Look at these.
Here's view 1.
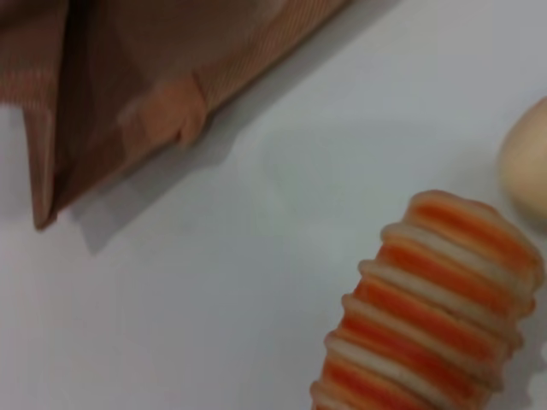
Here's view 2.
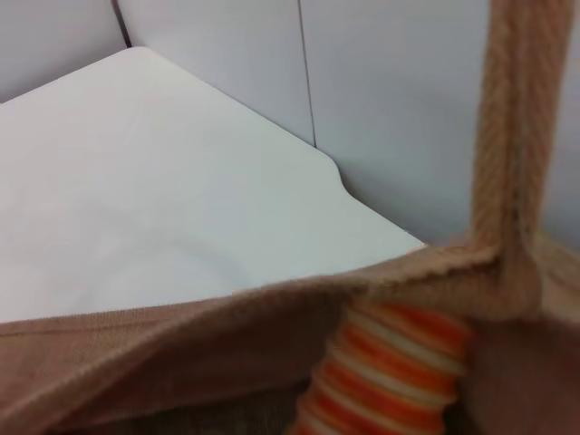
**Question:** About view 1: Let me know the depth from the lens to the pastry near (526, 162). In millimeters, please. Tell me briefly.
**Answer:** Estimated at 208 mm.

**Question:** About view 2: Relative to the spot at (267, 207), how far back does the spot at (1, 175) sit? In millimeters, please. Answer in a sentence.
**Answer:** The gap is 88 mm.

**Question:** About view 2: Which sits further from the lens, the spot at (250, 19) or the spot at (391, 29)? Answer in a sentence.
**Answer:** The farther one is the spot at (250, 19).

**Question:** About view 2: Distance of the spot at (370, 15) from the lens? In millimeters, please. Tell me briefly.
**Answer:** About 353 mm.

